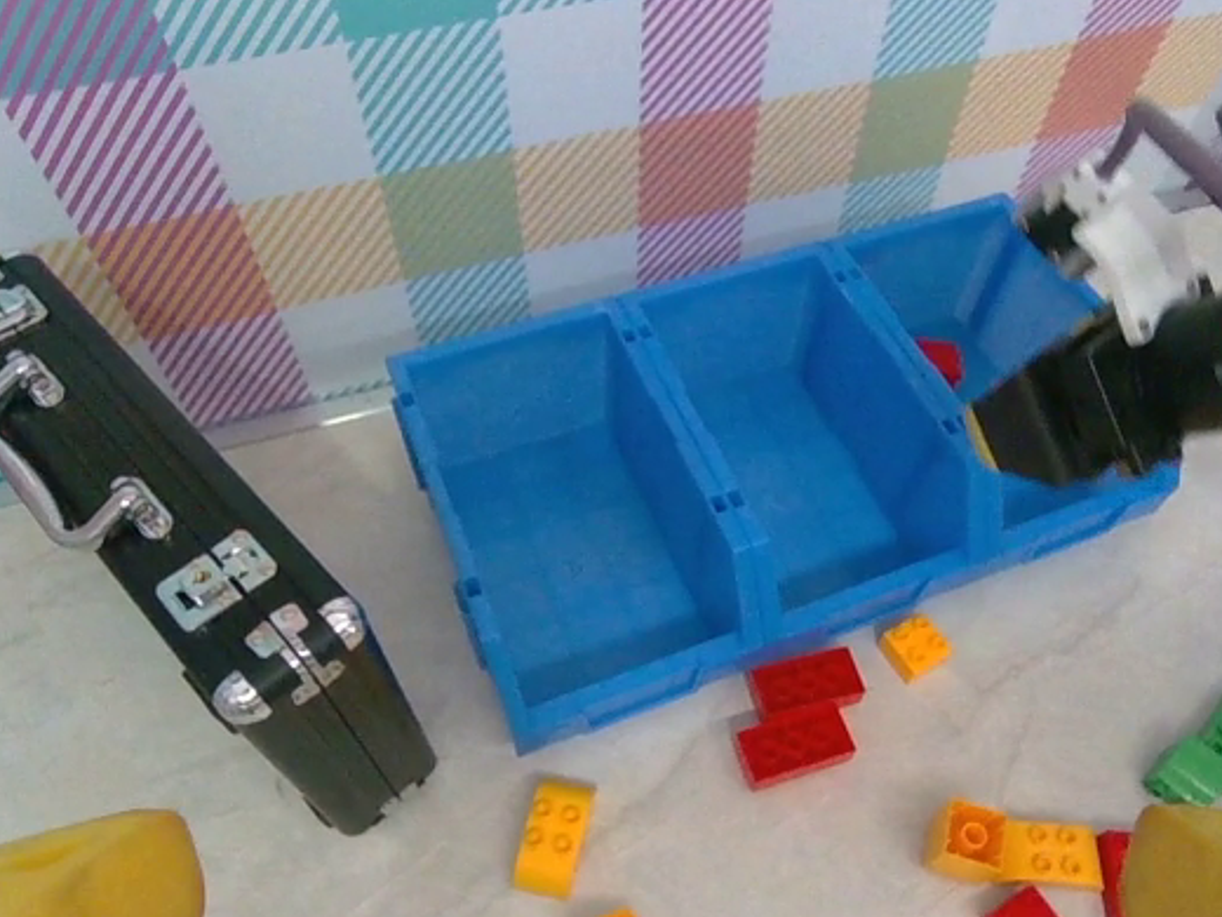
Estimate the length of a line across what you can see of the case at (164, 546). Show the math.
Physical span: about 6.3 cm
Edge pixels: (120, 587), (240, 477)
Apparent span = sqrt((240 - 120)^2 + (587 - 477)^2) = 163 px
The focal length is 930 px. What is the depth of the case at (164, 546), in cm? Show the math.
Depth = focal length * physical span / apparent span = 930 * 6.3 / 163 = 35.9 cm
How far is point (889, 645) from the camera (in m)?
0.58
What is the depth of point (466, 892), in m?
0.51
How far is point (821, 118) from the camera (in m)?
0.67
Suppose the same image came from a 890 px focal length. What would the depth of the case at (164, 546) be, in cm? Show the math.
Depth = focal length * physical span / apparent span = 890 * 6.3 / 163 = 34.4 cm
